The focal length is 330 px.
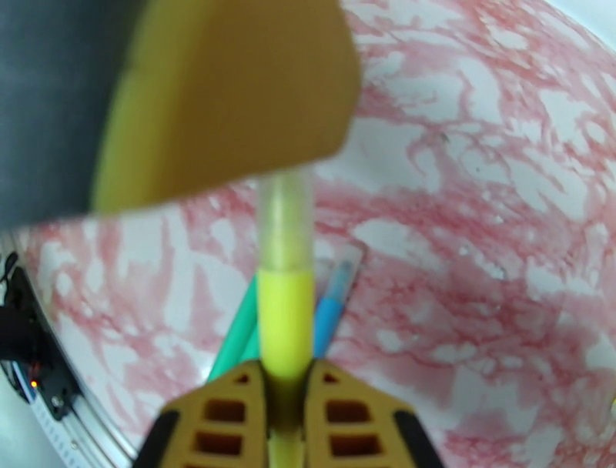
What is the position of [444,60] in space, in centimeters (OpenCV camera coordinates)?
(14.0, -14.8, 24.0)

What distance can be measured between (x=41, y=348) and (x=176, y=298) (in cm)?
19.2

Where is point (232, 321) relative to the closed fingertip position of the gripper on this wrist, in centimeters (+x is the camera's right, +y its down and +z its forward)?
(-4.2, 1.8, 12.1)

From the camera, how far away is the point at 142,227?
0.843 feet

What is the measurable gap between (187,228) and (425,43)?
274 mm

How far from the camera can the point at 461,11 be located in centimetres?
25.7

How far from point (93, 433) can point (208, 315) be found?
0.611ft

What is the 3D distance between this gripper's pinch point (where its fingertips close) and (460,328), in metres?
0.135

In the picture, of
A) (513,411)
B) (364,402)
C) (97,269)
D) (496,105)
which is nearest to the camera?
(364,402)

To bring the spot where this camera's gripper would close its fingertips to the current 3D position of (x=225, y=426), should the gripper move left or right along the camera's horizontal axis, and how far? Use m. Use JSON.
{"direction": "left", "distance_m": 0.016}

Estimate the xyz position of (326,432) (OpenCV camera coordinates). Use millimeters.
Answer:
(7, 43, 55)

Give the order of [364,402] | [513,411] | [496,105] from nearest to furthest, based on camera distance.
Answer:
[364,402] < [513,411] < [496,105]

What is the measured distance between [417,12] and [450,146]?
7.00 inches

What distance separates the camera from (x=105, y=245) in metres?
0.263

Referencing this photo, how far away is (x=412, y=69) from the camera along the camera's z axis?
24.4cm

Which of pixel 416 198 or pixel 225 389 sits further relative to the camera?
pixel 416 198

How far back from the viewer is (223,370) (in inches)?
7.42

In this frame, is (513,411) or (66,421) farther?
(66,421)

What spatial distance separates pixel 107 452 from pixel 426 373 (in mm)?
282

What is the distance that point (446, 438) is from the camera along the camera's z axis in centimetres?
15.0

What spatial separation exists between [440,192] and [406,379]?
12.6cm

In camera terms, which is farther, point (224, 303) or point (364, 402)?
point (224, 303)

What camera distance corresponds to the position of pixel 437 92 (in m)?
0.230

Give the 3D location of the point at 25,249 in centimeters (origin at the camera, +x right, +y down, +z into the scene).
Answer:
(-34.4, 3.5, 30.3)

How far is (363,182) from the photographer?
8.72 inches

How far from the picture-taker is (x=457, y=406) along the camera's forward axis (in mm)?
157

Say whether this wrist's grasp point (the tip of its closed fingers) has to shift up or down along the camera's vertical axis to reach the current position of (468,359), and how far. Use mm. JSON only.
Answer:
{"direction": "down", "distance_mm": 37}
